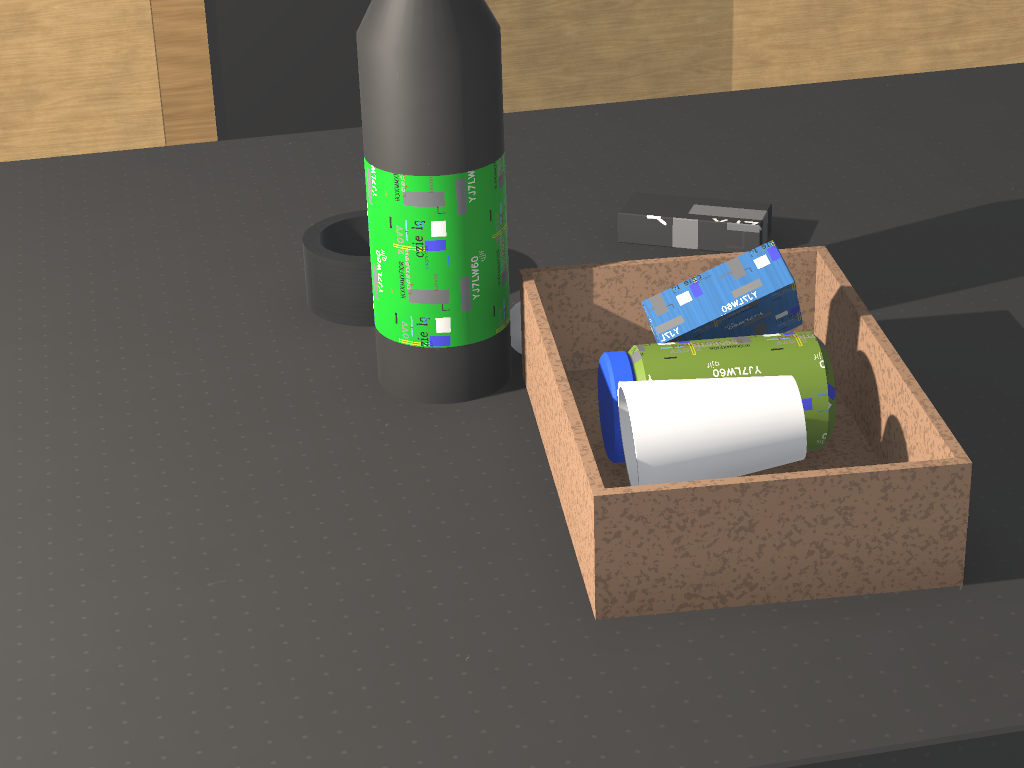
Q1. Tell me the distance between the camera and the box at (729, 300). No need to be exact.
A1. About 124cm

Q2. What's the camera's distance to the cup at (709, 427)? No need to be exact.
A2. About 115cm

Q3. what is distance between the cup at (709, 427) and the box at (729, 300)
No need to be exact.
A3. About 12cm

Q4. Compute the norm of the vector from pixel (978, 570) to pixel (621, 275). No need to be exact.
A4. About 32cm

Q5. Work out how far pixel (666, 460) is from the camera's viewpoint. No need to be exact.
A5. About 115cm

Q6. distance pixel (666, 460) and pixel (851, 532)
No need to be exact.
A6. About 11cm

Q7. Distance of pixel (978, 570) from camera < 200cm?
A7. Yep

